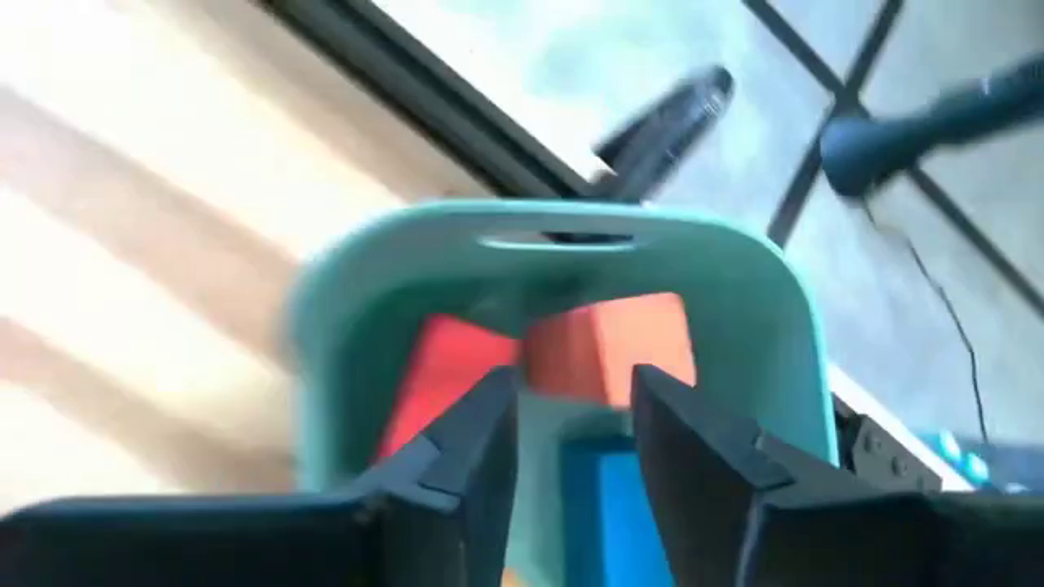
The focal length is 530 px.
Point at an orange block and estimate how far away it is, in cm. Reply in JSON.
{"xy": [584, 344], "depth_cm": 15.6}
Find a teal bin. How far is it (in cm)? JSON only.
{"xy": [486, 250], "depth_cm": 15.6}
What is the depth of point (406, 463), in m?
0.065
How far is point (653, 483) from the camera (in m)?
0.093
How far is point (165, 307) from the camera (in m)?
0.166
